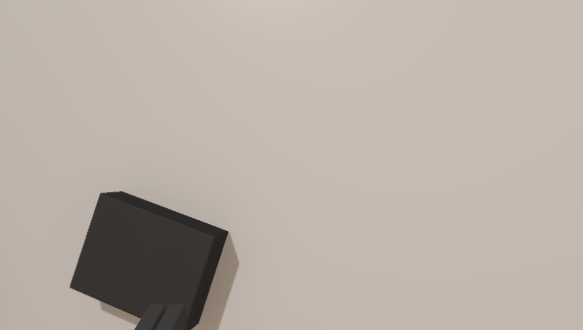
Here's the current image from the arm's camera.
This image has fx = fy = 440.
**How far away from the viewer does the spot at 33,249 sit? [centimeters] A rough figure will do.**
25 centimeters

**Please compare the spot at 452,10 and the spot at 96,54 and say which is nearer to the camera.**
The spot at 452,10

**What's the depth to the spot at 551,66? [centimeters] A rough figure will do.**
20 centimeters

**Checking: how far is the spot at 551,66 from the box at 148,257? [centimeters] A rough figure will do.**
21 centimeters

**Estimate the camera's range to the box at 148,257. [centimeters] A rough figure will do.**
22 centimeters

